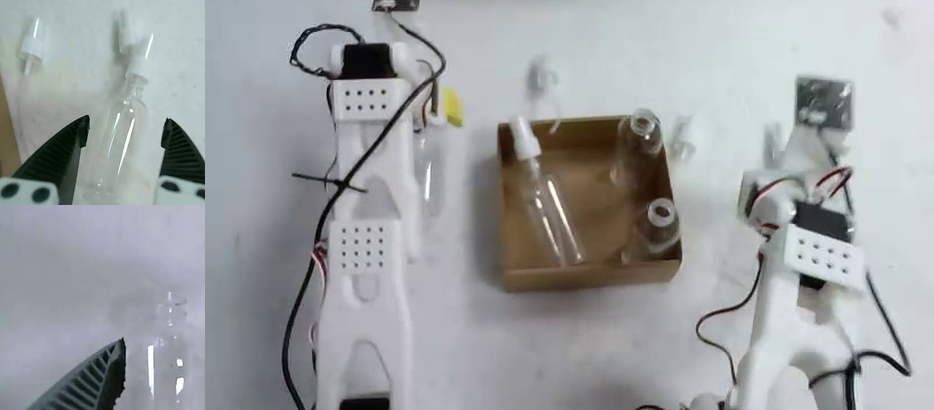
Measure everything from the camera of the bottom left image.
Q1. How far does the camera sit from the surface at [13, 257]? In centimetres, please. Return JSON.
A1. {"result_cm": 15.0}

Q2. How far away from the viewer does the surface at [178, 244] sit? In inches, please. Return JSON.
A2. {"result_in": 5.5}

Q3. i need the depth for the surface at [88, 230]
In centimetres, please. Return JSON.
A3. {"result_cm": 14.3}

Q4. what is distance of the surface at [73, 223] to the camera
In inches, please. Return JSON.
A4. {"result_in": 5.7}

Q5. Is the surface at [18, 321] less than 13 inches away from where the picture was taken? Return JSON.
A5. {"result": true}

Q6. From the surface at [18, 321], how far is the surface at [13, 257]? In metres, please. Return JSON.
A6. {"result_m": 0.030}

